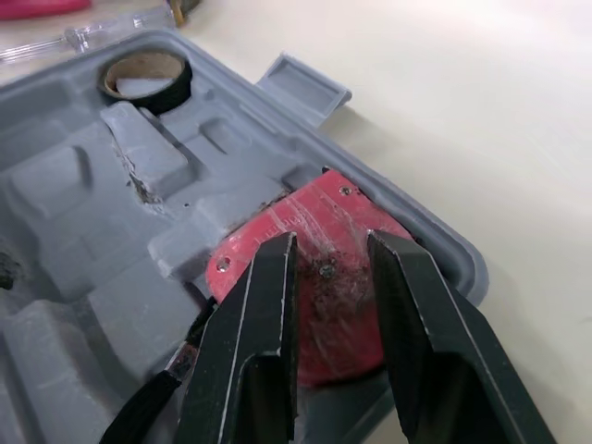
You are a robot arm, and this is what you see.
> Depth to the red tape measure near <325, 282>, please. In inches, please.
4.0 inches
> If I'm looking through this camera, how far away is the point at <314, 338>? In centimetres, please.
9.3 centimetres
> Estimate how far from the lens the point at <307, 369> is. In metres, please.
0.091 metres
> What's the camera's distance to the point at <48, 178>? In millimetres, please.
150 millimetres
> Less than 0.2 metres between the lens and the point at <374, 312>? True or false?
true
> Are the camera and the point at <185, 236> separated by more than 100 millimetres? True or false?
true
